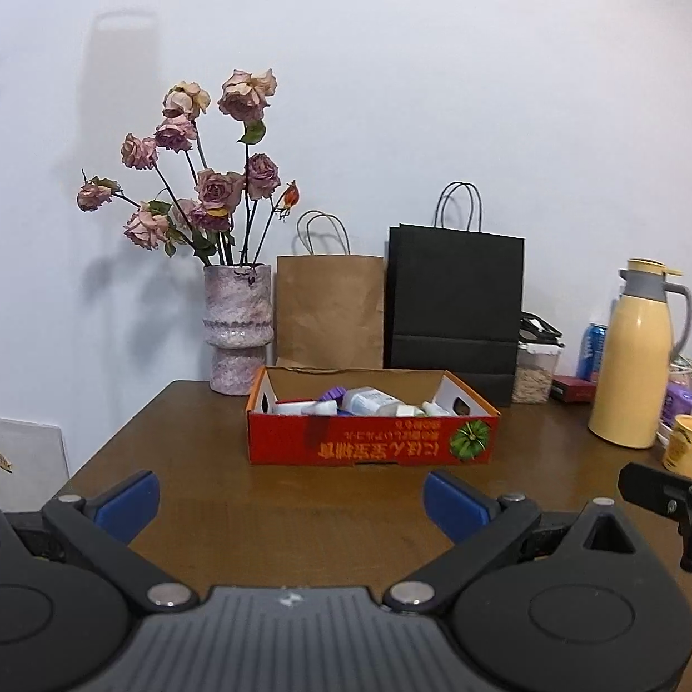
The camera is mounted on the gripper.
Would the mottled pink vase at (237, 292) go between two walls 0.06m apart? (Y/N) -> N.
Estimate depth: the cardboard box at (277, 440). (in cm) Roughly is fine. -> ~50cm.
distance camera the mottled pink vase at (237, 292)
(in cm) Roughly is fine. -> ~70cm.
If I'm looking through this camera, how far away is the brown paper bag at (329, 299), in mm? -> ~755mm.
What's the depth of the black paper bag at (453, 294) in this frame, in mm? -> ~692mm.
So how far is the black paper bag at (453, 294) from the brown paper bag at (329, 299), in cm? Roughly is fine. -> ~23cm.
